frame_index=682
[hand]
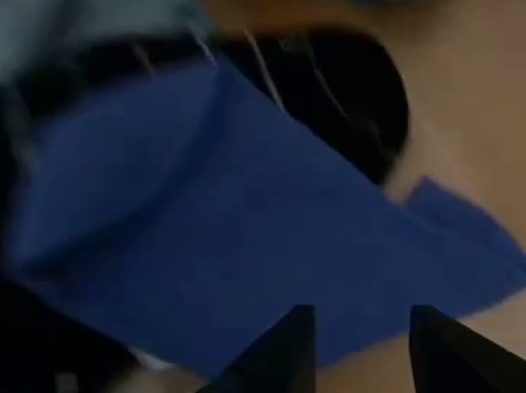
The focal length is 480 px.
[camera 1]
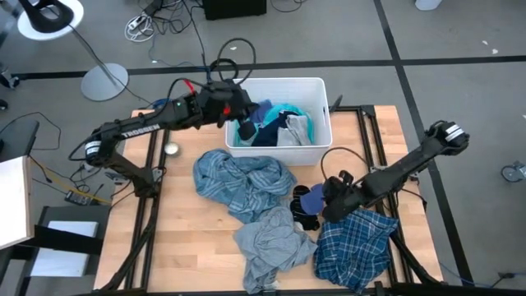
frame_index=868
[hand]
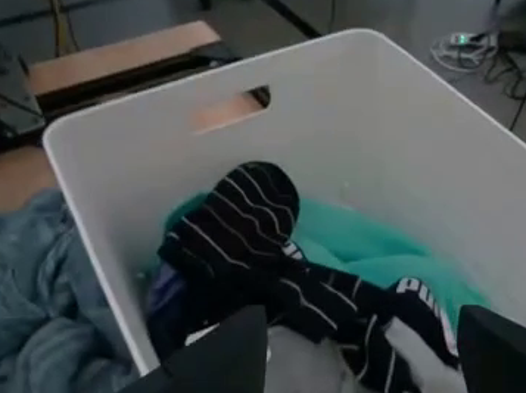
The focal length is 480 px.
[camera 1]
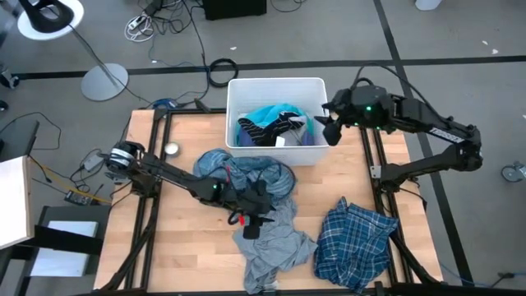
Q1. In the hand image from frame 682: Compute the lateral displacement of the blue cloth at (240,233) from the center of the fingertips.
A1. left by 0.036 m

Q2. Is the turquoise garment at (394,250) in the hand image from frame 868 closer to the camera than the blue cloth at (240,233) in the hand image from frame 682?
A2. no

